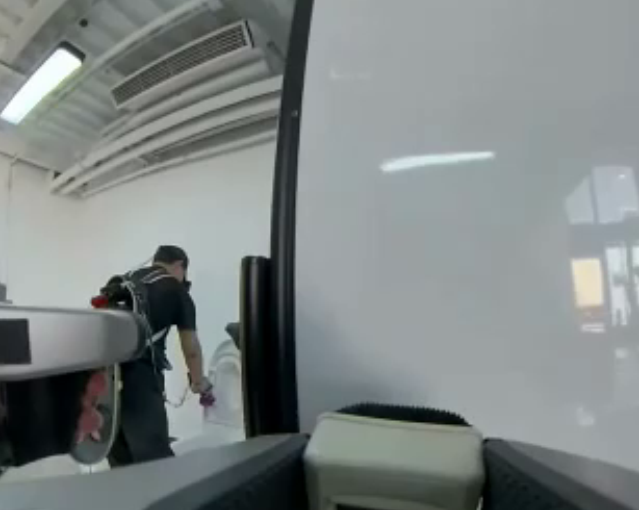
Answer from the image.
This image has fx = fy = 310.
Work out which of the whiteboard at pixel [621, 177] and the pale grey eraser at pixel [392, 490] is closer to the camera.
the pale grey eraser
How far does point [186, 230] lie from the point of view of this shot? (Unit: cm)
278.2 cm
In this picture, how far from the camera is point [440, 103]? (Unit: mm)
205 mm
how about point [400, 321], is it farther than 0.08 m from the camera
yep
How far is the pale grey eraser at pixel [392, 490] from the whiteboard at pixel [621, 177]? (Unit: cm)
22.8 cm
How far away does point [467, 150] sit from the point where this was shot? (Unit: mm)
192 mm
